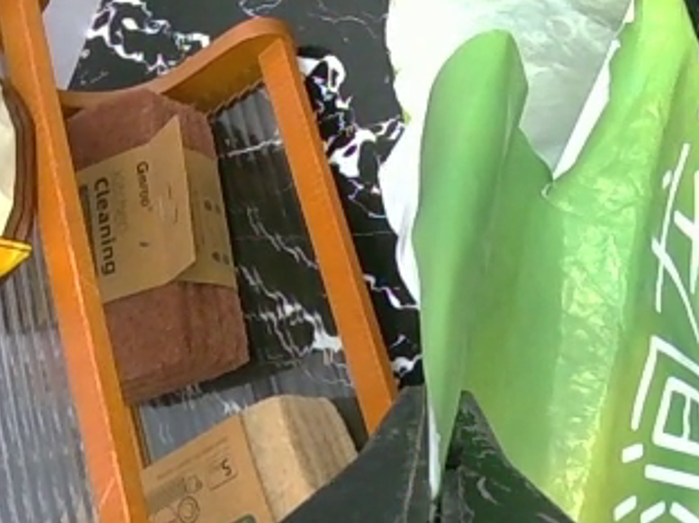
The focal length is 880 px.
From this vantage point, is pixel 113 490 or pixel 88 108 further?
pixel 88 108

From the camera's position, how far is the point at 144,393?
18.91 inches

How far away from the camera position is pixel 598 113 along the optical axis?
0.18 m

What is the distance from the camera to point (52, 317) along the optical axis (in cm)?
37.0

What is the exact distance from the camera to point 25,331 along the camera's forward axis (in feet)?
1.25

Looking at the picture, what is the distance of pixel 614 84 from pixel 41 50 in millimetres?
285

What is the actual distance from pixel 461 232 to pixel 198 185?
36.5cm

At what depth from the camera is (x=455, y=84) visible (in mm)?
137

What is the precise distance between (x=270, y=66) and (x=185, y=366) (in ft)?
0.56

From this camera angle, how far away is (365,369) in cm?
43.2

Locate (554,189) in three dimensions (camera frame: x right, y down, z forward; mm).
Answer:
(40, -14, 170)

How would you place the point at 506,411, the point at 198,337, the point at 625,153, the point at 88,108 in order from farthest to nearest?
the point at 88,108
the point at 198,337
the point at 625,153
the point at 506,411

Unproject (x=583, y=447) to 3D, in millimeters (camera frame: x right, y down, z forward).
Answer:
(45, 36, 164)

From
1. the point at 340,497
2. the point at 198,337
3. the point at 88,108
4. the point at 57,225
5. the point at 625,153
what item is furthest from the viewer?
the point at 88,108

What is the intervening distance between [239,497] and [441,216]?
0.30 metres

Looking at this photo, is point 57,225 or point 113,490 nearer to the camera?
point 113,490

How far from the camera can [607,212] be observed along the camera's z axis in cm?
17.4

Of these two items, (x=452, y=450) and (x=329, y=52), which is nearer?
(x=452, y=450)

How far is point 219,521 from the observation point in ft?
1.33

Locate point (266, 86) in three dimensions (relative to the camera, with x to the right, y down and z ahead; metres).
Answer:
(-0.044, -0.096, 0.492)

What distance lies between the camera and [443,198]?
0.421 feet

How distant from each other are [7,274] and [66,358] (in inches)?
1.77

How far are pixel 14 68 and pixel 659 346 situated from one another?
312mm
